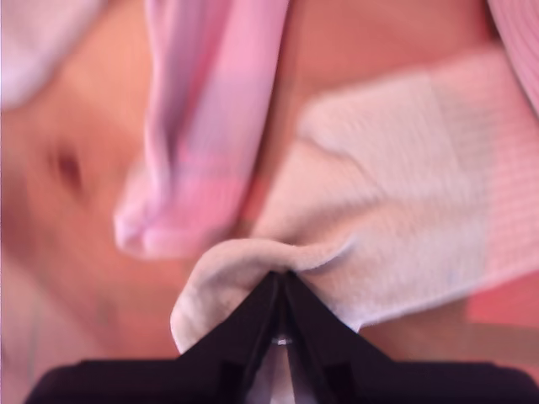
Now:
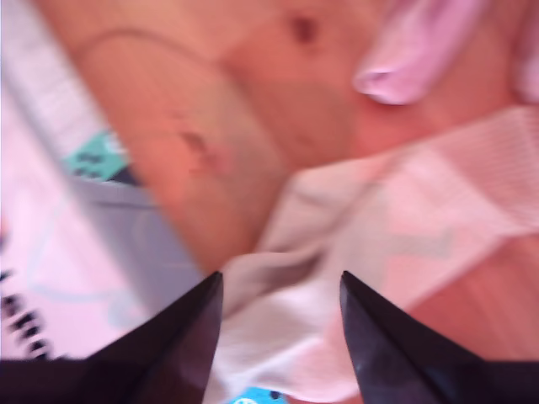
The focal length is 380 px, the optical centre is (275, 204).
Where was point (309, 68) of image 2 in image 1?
[79, 206]
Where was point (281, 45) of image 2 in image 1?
[39, 184]
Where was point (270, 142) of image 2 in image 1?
[58, 322]
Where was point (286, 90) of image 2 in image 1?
[59, 243]
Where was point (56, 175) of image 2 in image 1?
out of view
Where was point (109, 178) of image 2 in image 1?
out of view
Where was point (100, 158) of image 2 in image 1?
out of view
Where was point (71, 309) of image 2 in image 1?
out of view
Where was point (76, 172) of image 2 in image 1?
out of view
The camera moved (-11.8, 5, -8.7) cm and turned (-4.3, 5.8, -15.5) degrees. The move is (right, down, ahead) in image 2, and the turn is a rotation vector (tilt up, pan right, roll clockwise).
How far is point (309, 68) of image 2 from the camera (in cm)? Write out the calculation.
In image 1: (79, 206)
Lens distortion: small
Corrected for the turn = (79, 206) rotated by (4.3, -5.8, 15.5) degrees = (37, 115)
Parallax in x = 37 - 309 = -272 px
Pixels from centre = 37 - 275 = -238 px
Depth = (focal length * move right - pixels from centre * move ahead) / parallax = (380 * (-11.8) - (-238) * (-8.7)) / (-272) = (-4484 - 2070.6) / (-272) = -6554.6 / (-272) = 24.1 cm
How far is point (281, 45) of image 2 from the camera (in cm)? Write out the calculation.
In image 1: (39, 184)
Lens distortion: small
Corrected for the turn = (39, 184) rotated by (4.3, -5.8, 15.5) degrees = (-2, 80)
Parallax in x = -2 - 281 = -283 px
Pixels from centre = -2 - 275 = -277 px
Depth = (focal length * move right - pixels from centre * move ahead) / parallax = (380 * (-11.8) - (-277) * (-8.7)) / (-283) = (-4484 - 2409.9) / (-283) = -6893.9 / (-283) = 24.4 cm
